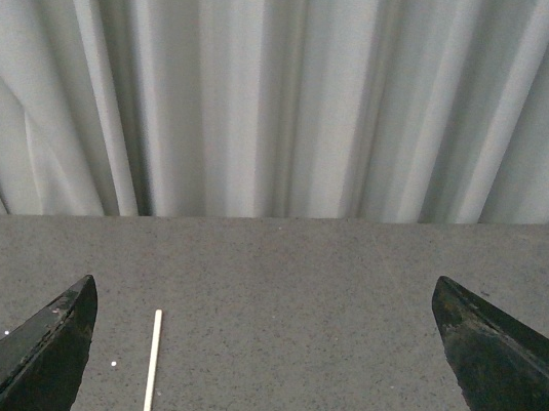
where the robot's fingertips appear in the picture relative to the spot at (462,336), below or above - Above
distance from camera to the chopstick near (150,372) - 40.0 cm
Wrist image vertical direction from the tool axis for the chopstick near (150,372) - Down
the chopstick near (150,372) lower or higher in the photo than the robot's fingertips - Lower
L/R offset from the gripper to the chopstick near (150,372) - Left by 8.0 cm
